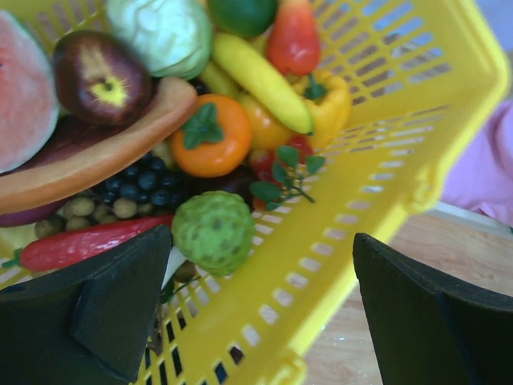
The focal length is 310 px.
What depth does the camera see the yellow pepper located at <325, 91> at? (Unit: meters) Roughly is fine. ~0.35 m
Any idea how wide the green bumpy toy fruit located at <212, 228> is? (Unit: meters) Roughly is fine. ~0.07 m
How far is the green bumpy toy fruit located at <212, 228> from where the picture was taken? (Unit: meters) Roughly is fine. ~0.26 m
